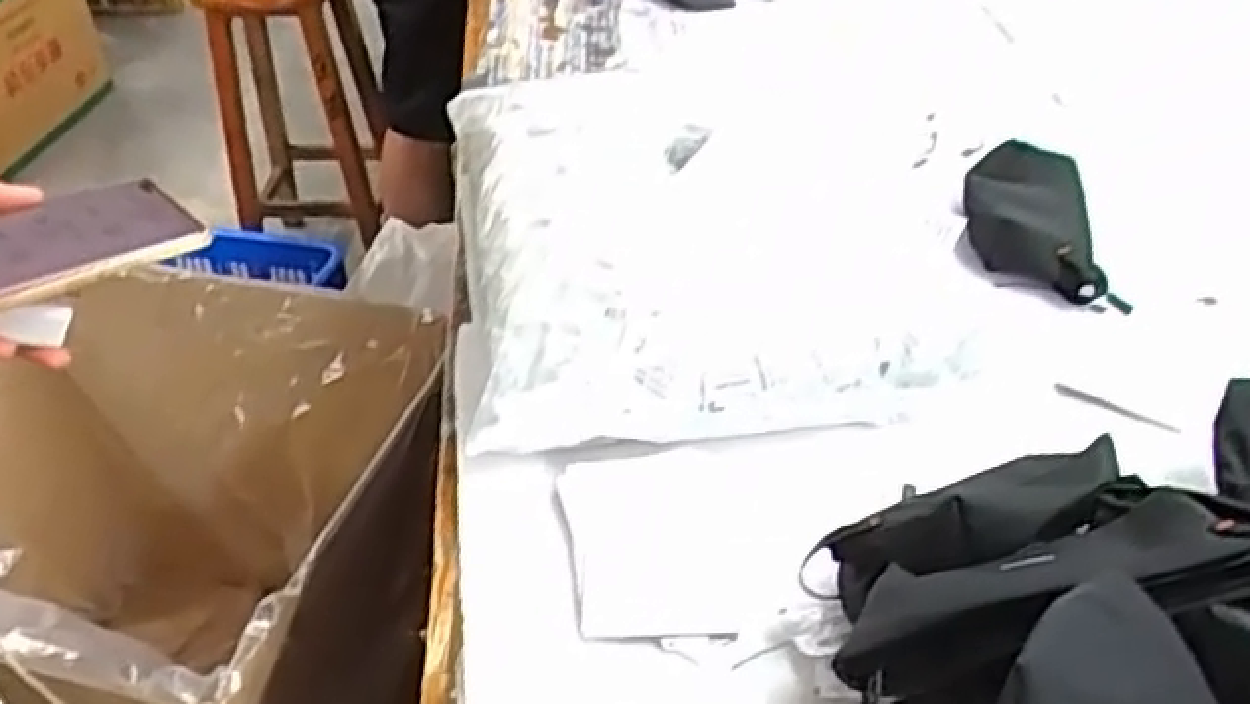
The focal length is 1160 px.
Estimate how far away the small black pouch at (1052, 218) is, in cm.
97.9
